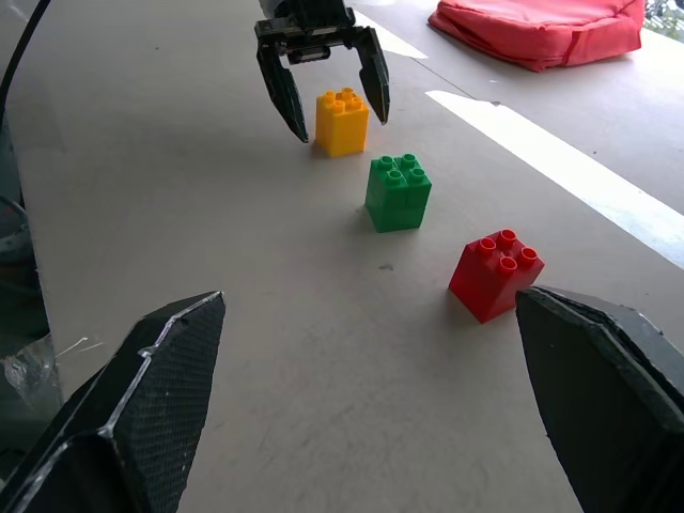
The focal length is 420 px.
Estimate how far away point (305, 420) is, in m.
0.190
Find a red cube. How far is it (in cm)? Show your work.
Pixel: (497, 266)
Endpoints: (464, 303), (523, 244)
Span in pixels = √((523 - 464)² + (303 - 244)²) = 83 px
Actual span ≈ 4.5 cm
Distance = focal length × actual span / span in pixels = 420 × 4.5 / 83 = 22.8 cm
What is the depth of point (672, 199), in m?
0.315
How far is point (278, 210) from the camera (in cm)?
28.4
